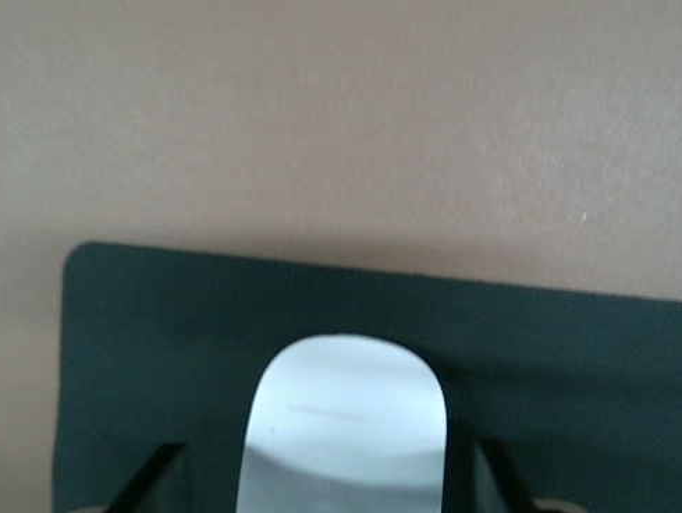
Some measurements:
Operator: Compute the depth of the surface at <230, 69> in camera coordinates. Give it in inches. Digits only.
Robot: 6.6
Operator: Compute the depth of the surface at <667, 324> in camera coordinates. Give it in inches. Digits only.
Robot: 5.9
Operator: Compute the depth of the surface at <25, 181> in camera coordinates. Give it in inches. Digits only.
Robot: 7.2
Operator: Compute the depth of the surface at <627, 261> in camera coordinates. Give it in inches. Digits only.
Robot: 5.9
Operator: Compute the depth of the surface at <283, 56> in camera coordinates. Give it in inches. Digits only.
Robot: 6.5
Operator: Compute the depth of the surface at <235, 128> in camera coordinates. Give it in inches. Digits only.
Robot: 6.7
